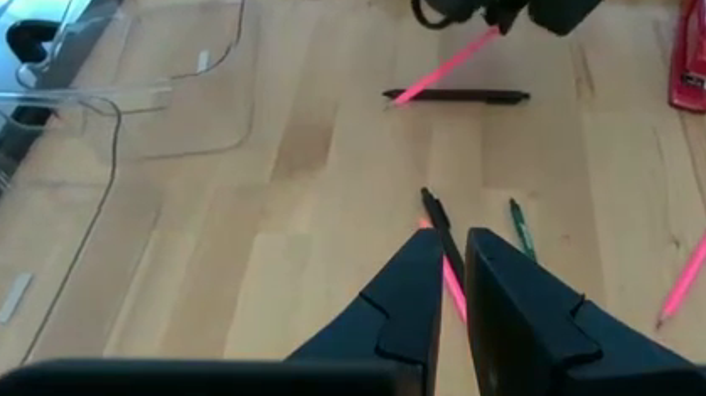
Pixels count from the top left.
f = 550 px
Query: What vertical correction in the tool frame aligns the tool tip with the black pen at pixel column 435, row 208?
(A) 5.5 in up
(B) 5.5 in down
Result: B
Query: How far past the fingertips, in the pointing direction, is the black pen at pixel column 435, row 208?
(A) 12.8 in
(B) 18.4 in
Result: A
